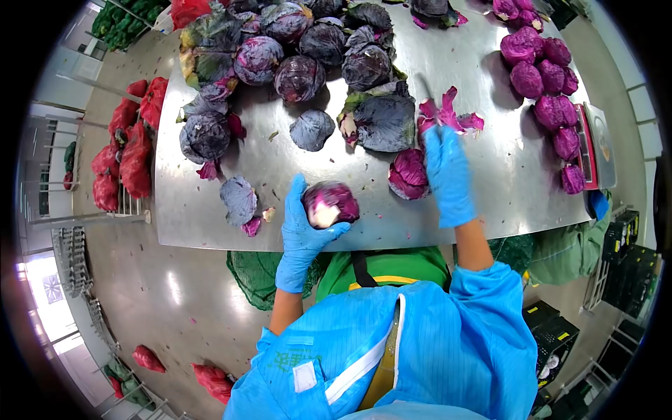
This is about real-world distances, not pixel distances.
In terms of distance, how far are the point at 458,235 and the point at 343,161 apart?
0.933 feet

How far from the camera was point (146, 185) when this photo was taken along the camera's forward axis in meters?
1.345

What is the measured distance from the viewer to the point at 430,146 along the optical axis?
289 millimetres

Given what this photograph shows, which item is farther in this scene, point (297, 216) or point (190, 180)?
point (190, 180)

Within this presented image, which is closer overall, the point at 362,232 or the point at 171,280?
the point at 362,232

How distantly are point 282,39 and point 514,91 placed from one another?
0.663 meters

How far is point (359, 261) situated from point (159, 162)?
72.1 cm

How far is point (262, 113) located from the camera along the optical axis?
48.7 cm

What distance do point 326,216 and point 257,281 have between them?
50.3cm

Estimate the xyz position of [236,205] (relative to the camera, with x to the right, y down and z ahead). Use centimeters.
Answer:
(-26.2, 0.0, 49.1)

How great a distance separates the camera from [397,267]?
42.8 cm

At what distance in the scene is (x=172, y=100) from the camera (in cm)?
51.8

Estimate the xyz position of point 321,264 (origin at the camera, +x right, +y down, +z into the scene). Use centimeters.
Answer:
(-6.3, 17.6, 62.8)

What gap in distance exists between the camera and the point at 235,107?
1.638 ft

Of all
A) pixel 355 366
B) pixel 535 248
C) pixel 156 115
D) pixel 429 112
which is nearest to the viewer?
pixel 355 366

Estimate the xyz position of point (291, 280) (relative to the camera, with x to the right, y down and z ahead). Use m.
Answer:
(-0.087, 0.128, 0.346)

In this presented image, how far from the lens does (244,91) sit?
0.491 meters

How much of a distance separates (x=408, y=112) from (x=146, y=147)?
6.895 ft

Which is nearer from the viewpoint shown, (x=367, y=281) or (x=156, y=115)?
(x=367, y=281)

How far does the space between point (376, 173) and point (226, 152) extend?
393 mm

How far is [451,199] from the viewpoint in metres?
0.285

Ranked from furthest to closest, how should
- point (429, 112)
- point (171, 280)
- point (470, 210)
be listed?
1. point (171, 280)
2. point (429, 112)
3. point (470, 210)

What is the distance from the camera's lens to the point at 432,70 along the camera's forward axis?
0.439 metres
